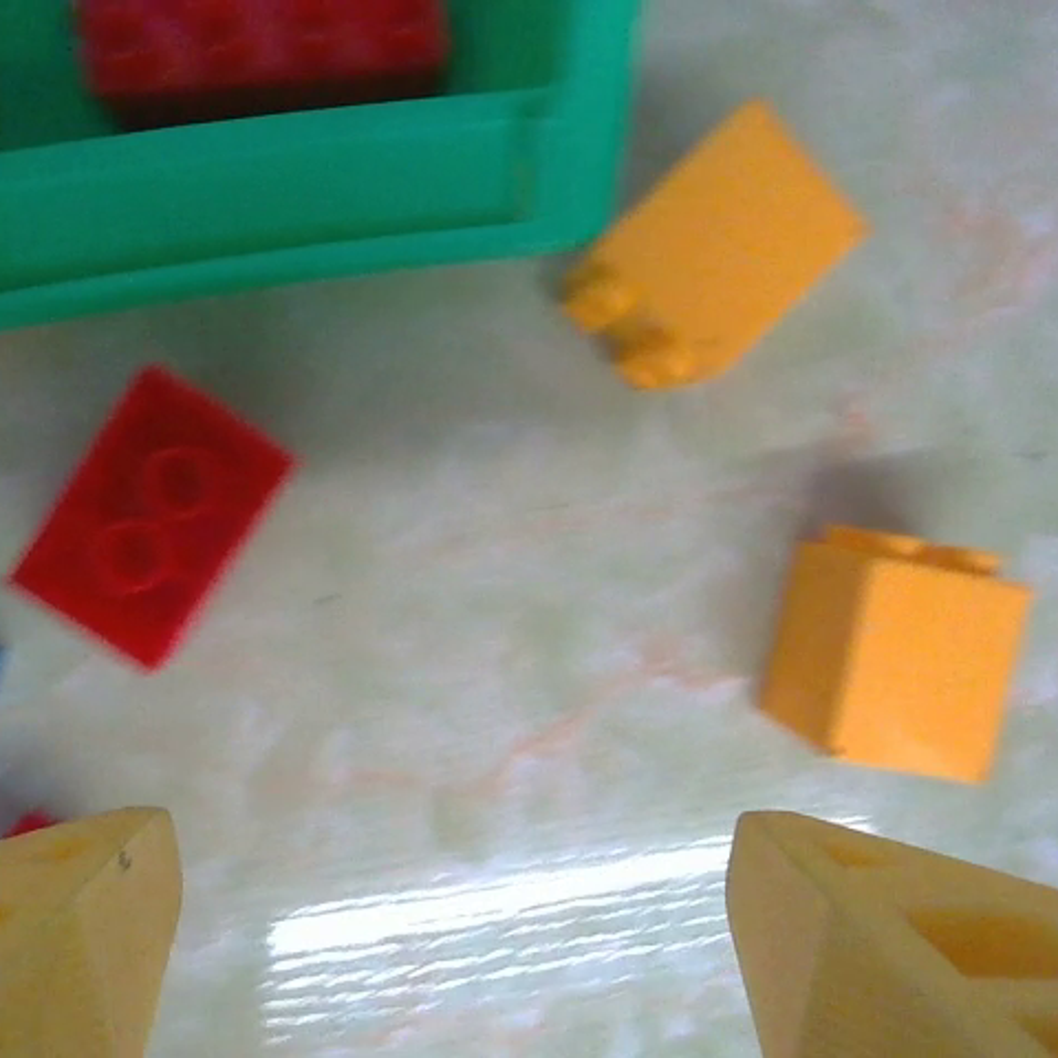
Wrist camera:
Is the red lego @ (153, 514) too wide for a 1 cm grip? (yes/no)
Answer:
yes
To reach the green bin @ (247, 199), which vertical direction in the picture must the red lego @ (153, 514) travel?
Answer:
up
To be horizontally centred in the wrist-camera photo, does the red lego @ (153, 514) need to move right or left?
Answer:
right
